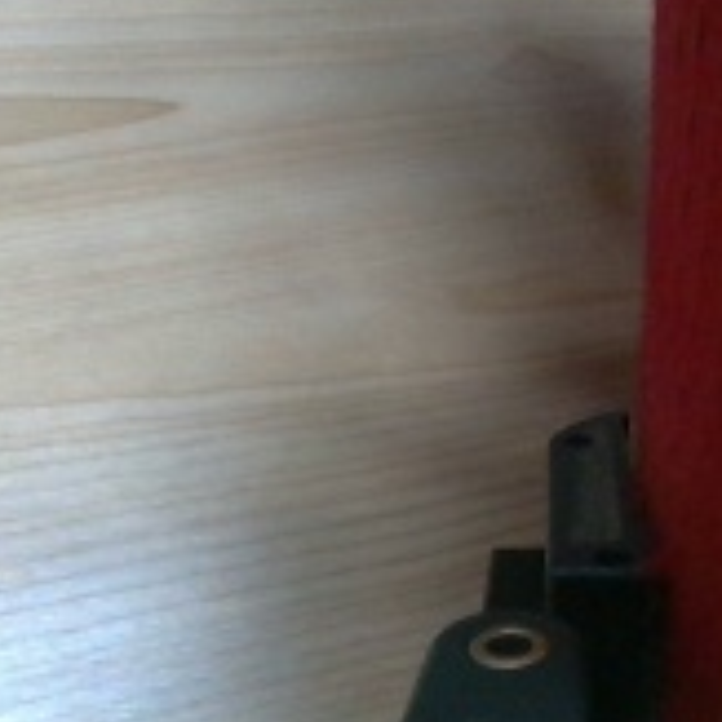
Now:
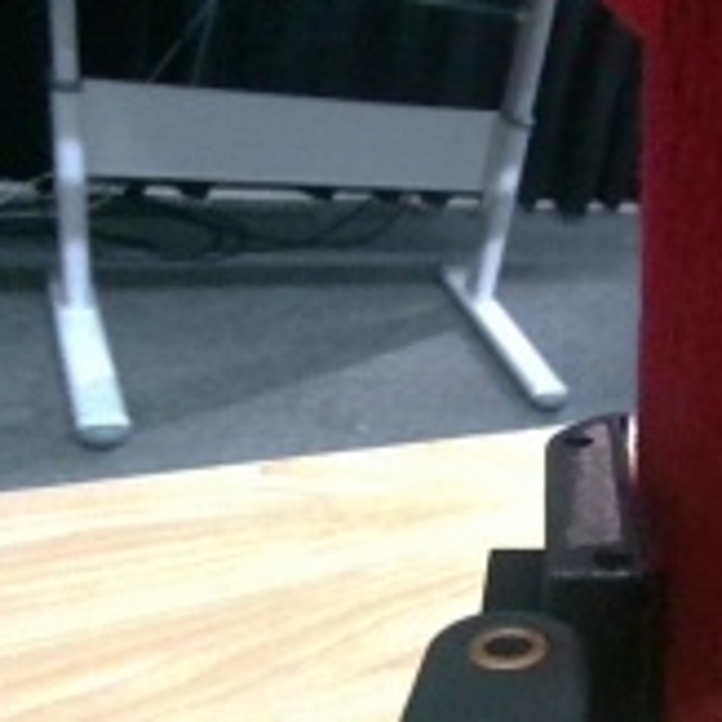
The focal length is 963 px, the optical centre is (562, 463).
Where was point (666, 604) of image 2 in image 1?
on the gripper
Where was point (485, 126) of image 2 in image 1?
out of view
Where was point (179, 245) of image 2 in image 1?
out of view
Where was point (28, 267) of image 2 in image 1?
out of view
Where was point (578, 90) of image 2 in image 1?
out of view
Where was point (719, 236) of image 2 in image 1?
on the gripper
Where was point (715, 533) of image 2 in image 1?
on the gripper
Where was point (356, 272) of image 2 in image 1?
out of view
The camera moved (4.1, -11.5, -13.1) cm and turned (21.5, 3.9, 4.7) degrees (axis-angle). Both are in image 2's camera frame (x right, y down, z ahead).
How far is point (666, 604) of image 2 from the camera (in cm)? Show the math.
In image 1: it moves with the camera, so can't triangulate
Estimated depth ≈ 8.2 cm
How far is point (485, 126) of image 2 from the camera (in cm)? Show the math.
In image 1: out of view, so can't triangulate
Estimated depth ≈ 173.2 cm
